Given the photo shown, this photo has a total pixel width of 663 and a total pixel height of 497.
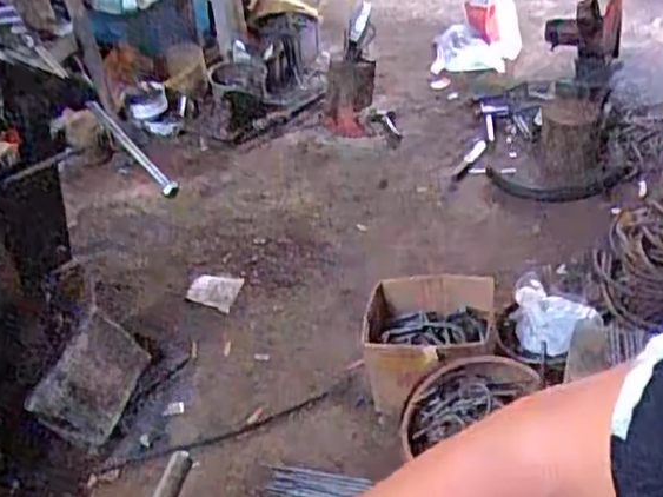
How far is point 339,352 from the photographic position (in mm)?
1981

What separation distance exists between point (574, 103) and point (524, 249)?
22.68 inches

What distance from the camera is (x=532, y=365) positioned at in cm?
164.2

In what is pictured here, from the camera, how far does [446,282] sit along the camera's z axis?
1784mm

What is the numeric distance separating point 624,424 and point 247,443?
1.612 metres

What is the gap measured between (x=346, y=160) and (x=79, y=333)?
1331mm

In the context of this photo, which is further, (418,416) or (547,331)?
(547,331)

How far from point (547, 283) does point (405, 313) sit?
0.483m

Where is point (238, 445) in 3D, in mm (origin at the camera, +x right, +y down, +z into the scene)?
(-220, 467, 1813)

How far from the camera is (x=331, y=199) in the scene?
8.640ft

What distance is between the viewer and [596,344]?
4.863ft

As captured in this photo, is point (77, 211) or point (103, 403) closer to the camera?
point (103, 403)

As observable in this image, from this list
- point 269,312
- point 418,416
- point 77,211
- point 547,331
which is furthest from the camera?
point 77,211

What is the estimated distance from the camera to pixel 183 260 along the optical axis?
2.418 metres

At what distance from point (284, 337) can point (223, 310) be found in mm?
273

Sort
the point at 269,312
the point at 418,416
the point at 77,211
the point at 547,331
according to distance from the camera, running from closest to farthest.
the point at 418,416, the point at 547,331, the point at 269,312, the point at 77,211

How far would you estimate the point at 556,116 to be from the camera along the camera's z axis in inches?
101.61

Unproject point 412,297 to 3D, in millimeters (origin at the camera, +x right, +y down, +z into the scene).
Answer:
(190, 114, 1773)

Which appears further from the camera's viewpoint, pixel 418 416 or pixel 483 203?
pixel 483 203

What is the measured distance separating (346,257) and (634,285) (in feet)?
2.789

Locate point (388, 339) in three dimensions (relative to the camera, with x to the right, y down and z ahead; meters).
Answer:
(0.129, 0.208, 1.732)

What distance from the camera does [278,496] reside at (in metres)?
1.601

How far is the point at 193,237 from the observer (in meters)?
2.555
